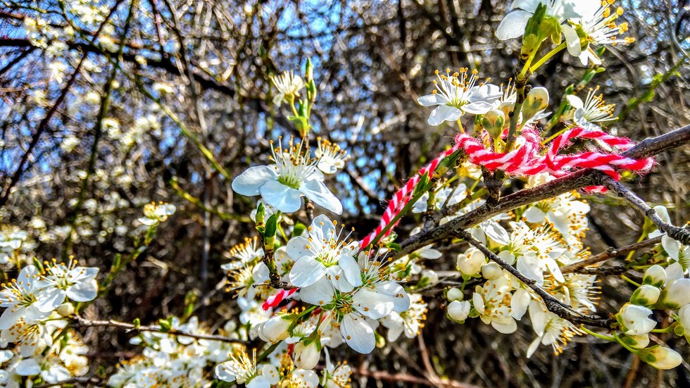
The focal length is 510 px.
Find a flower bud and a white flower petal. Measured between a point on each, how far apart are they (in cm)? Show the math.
Flower bud: at (660, 357), depth ≈ 10.1 cm
White flower petal: at (253, 179), depth ≈ 11.5 cm
Difference across the image ≈ 9.0 cm
Depth difference = 11.5 − 10.1 = 1.4 cm
Total distance = √(difference across the image² + depth difference²) = √(9.0² + 1.4²) = 9.1 cm
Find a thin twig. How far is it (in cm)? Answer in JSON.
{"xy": [148, 328], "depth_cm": 14.9}
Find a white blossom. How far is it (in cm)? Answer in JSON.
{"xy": [288, 181], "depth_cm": 12.3}
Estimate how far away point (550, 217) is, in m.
0.136
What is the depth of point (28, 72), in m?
0.186
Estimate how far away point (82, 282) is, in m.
0.148
